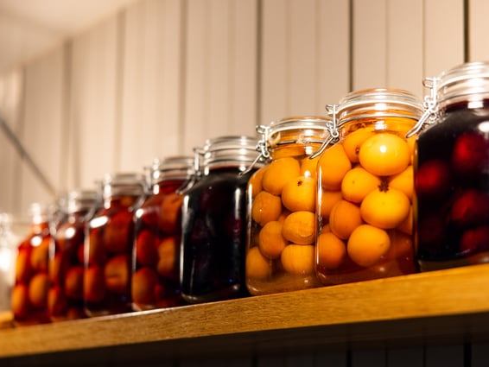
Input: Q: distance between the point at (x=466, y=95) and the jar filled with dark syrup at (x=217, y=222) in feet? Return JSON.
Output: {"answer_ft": 1.3}
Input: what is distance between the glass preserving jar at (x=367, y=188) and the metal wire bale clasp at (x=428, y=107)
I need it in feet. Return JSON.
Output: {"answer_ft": 0.4}
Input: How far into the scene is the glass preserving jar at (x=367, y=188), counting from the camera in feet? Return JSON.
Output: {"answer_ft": 4.6}
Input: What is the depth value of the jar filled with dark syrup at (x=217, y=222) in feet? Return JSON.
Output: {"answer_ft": 5.3}
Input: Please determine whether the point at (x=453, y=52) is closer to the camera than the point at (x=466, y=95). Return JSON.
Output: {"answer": false}
